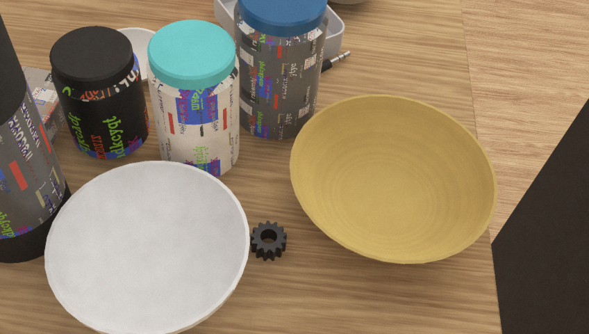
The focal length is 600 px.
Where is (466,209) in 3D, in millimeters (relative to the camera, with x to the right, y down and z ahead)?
(154, 38, 540)

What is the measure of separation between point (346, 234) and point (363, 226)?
0.025m

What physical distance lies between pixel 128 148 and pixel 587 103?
0.789m

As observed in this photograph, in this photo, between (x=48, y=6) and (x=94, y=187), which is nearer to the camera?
(x=94, y=187)

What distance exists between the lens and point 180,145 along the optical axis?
0.517 metres

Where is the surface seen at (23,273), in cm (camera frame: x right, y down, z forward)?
(-22.3, 8.8, 49.6)

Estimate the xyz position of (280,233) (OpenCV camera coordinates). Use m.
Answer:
(-0.012, 0.057, 0.518)

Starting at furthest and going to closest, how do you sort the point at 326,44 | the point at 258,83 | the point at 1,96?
1. the point at 326,44
2. the point at 258,83
3. the point at 1,96

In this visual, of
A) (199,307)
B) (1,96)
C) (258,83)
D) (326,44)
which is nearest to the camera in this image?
(1,96)

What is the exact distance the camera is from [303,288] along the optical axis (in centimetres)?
50.6

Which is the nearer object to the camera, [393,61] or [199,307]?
[199,307]

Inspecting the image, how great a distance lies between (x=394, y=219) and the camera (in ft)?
1.802

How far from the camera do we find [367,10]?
28.85 inches

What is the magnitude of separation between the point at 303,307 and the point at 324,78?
0.266 metres

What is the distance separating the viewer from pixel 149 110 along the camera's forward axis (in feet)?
2.004

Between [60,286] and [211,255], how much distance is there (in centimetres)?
12.1

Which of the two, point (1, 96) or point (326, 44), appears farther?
point (326, 44)

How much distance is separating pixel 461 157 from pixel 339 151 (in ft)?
0.376

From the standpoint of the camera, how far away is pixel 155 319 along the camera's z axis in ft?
1.549

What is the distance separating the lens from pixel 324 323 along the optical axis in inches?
19.24

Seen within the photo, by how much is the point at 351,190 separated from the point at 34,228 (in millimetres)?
274

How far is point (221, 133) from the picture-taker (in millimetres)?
515

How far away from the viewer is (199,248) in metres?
0.516
